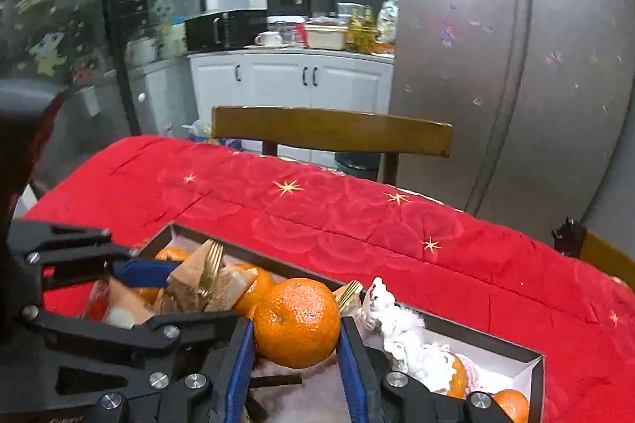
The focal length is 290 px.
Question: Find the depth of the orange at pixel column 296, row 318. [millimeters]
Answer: 105 millimetres

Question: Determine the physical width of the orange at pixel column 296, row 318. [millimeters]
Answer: 33 millimetres

